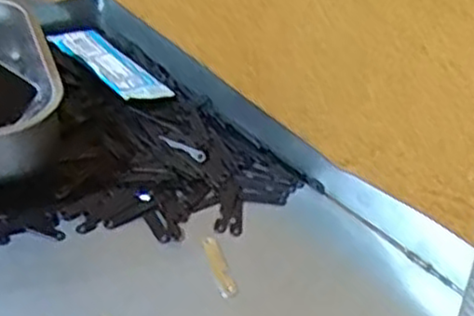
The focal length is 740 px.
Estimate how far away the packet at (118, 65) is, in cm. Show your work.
Edge pixels: (47, 36), (174, 95)
True size: about 11.6 cm
Size in pixels = sqrt((174 - 47)^2 + (95 - 36)^2) = 140 px
Distance = focal length * true size / size in pixels = 740 * 11.6 / 140 = 61.3 cm
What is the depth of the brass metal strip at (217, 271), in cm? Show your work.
Edge pixels: (206, 238), (231, 297)
True size: about 4.2 cm
Size in pixels = sqrt((231 - 206)^2 + (297 - 238)^2) = 64 px
Distance = focal length * true size / size in pixels = 740 * 4.2 / 64 = 48.6 cm
